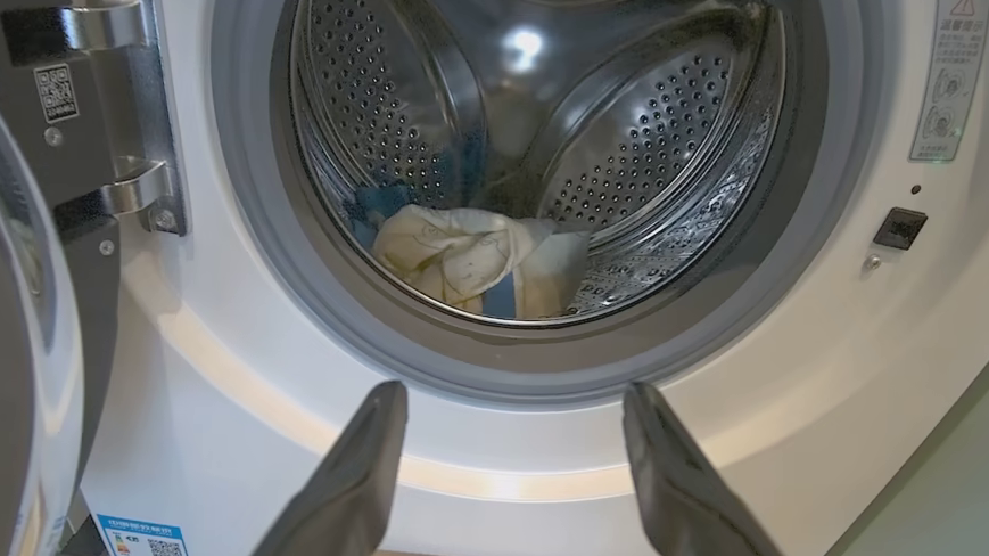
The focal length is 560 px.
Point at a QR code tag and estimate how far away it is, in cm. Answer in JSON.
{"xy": [55, 92], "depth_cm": 20.8}
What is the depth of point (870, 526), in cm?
41.9
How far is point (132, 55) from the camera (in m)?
0.24
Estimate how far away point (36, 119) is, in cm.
20.2
